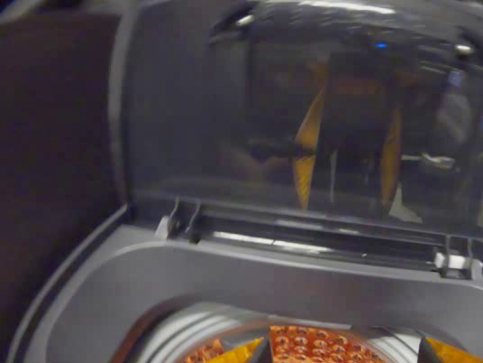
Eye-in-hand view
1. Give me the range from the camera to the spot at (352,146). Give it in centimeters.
19.3 centimeters.
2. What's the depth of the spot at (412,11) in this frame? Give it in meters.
0.140 meters.
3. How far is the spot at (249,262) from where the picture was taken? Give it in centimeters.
21.4 centimeters.
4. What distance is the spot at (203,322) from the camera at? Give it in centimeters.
23.4 centimeters.
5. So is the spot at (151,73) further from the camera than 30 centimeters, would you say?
No.
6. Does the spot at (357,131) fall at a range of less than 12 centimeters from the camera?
No.
